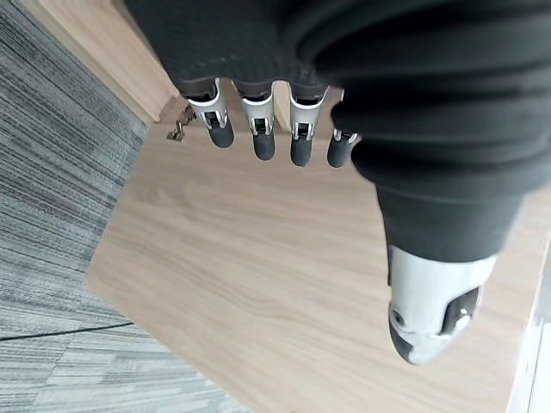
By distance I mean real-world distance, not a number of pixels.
The distance from point [62, 131] to point [230, 42] is 0.677 m.
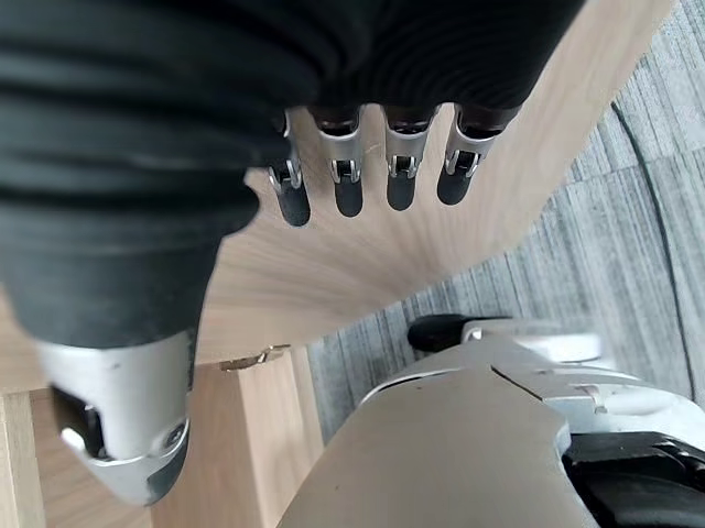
The distance from point [499, 267] to point [77, 185] is 0.634 m.
